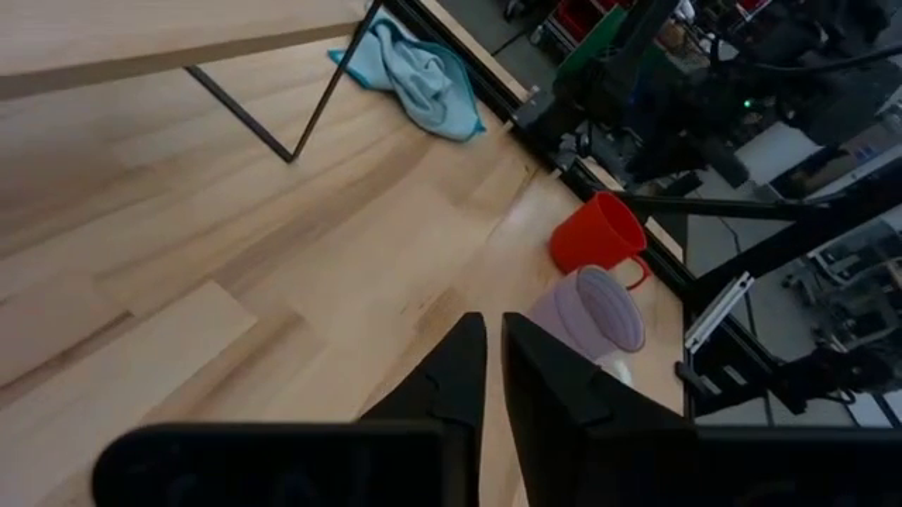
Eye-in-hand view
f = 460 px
> how far from the lilac mug @ <592, 310> are the gripper tips right now
Answer in a sentence.
The separation between the fingertips and the lilac mug @ <592, 310> measures 304 mm.
